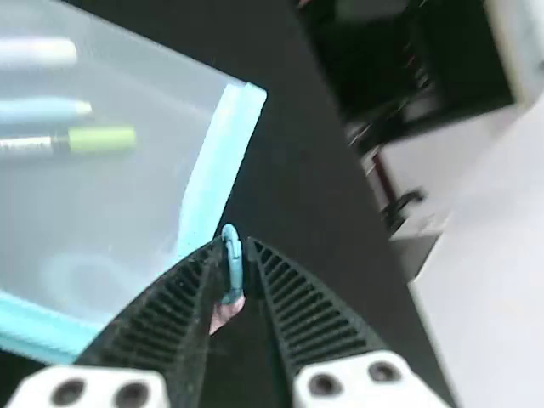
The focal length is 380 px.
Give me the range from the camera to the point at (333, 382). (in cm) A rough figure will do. 8 cm
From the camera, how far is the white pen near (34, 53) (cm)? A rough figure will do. 23 cm
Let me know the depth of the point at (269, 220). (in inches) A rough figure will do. 12 in
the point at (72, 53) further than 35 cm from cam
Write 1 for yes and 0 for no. 0
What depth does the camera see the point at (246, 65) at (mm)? 331 mm
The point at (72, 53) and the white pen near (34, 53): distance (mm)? 22 mm
